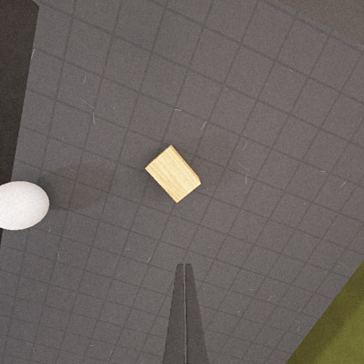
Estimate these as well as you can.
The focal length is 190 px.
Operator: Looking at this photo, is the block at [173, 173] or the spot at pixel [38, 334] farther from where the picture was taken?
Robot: The spot at pixel [38, 334].
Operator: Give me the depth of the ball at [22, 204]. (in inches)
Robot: It's 7.9 inches away.
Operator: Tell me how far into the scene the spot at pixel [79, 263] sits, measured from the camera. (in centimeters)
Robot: Depth: 27.8 centimeters.
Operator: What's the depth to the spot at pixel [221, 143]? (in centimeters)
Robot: 23.4 centimeters, roughly.
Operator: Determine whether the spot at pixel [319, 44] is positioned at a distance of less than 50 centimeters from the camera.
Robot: yep
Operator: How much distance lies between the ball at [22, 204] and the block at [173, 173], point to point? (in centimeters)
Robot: It comes to 16.7 centimeters.
